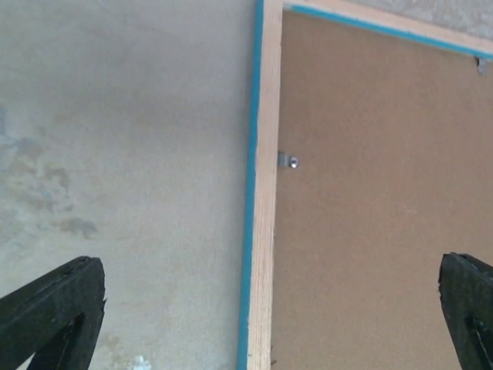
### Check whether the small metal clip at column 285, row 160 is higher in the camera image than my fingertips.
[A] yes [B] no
[A] yes

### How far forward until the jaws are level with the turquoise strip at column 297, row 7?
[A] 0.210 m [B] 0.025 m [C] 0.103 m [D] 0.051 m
[A] 0.210 m

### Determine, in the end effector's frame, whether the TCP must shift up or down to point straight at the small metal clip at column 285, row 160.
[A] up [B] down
[B] down

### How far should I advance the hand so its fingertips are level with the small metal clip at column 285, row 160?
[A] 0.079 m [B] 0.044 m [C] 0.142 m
[C] 0.142 m

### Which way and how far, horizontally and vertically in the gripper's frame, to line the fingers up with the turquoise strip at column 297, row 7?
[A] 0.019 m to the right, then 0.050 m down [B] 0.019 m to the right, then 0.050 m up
[B] 0.019 m to the right, then 0.050 m up

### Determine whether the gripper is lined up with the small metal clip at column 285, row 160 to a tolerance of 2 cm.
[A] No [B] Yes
[A] No

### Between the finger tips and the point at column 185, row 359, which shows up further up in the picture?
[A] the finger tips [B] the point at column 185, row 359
[A] the finger tips

